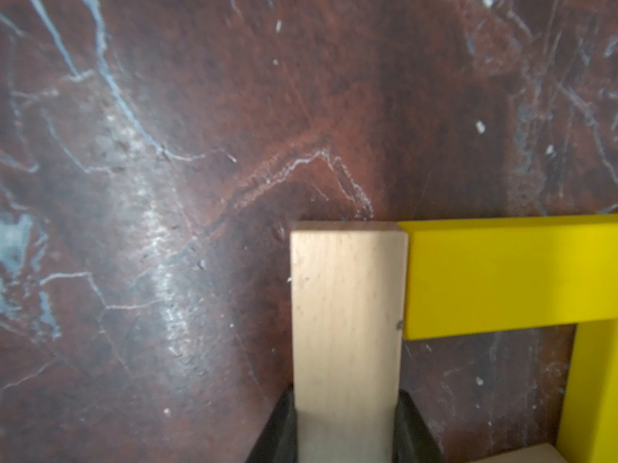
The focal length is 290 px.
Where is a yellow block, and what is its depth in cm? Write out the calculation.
Pixel: (519, 272)
Edges: (542, 217), (546, 325)
Apparent size = sqrt((546 - 542)^2 + (325 - 217)^2) = 108 px
Actual size ≈ 3.1 cm
Distance = focal length * actual size / apparent size = 290 * 3.1 / 108 = 8.3 cm
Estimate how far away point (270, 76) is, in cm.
7.5
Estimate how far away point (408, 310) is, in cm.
8.0
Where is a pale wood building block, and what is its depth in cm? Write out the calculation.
Pixel: (347, 257)
Edges: (293, 357), (399, 357)
Apparent size = 399 - 293 = 106 px
Actual size ≈ 2.9 cm
Distance = focal length * actual size / apparent size = 290 * 2.9 / 106 = 7.9 cm
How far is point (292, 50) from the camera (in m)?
0.07
